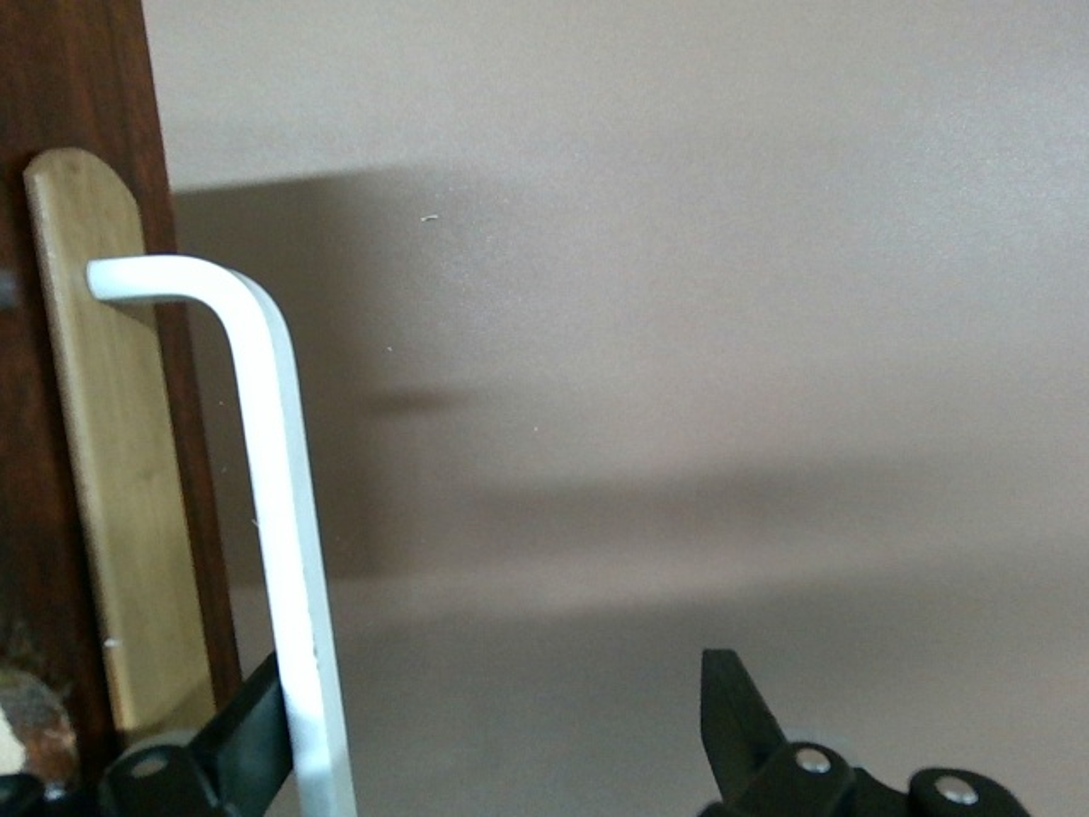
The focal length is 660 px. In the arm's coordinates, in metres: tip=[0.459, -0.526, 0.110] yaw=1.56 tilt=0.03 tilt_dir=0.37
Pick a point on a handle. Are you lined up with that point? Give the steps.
Handle: pixel (281, 513)
Where the gripper would land: (522, 529)
Error right in the picture ≈ -0.041 m
Error up in the picture ≈ 0.049 m
Picture right, in the arm's axes = (cos(yaw), sin(yaw)) = (cos(1.56), sin(1.56)) = (0.011, 1.000)
Picture up, in the arm's axes = (-sin(yaw), cos(yaw)) = (-1.000, 0.011)
Move = error right * picture right + error up * picture up = -0.041 * (0.011, 1.000) + 0.049 * (-1.000, 0.011) = (-0.049, -0.040) m
Goal = tip + move = (0.459, -0.526) + (-0.049, -0.040) = (0.410, -0.566) m
Length of the move = sqrt((-0.049)^2 + (-0.040)^2) = 0.063 m
Lined up (within 0.02 m)? 0.063 >= 0.02, so no
